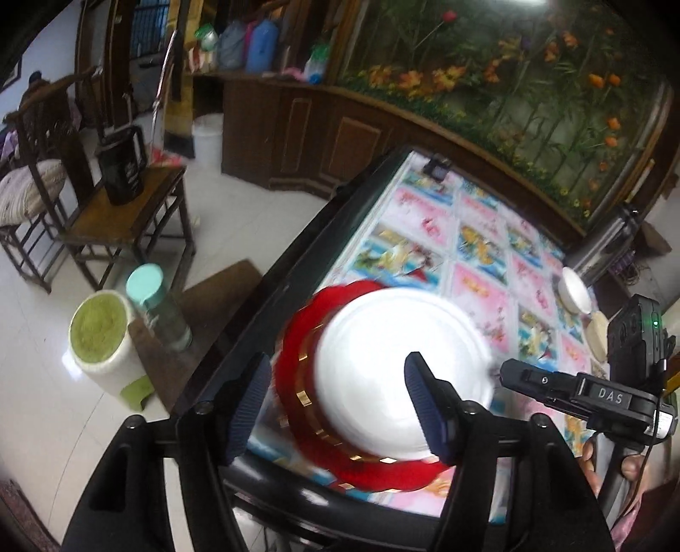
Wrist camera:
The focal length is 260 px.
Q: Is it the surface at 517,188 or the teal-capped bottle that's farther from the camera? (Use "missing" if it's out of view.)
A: The surface at 517,188.
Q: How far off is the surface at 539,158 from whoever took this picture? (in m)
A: 0.972 metres.
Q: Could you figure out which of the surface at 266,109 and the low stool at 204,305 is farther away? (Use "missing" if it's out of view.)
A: The surface at 266,109.
